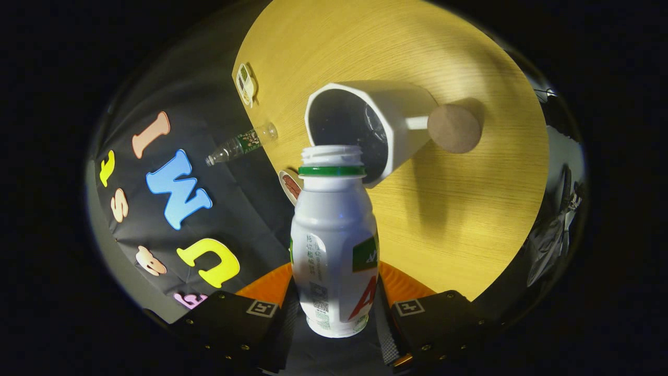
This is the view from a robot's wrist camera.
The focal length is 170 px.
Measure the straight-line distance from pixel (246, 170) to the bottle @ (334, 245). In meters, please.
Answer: 0.764 m
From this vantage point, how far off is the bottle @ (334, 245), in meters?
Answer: 0.081 m
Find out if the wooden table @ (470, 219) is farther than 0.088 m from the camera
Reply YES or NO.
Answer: YES
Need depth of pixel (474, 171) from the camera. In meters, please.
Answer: 0.176 m
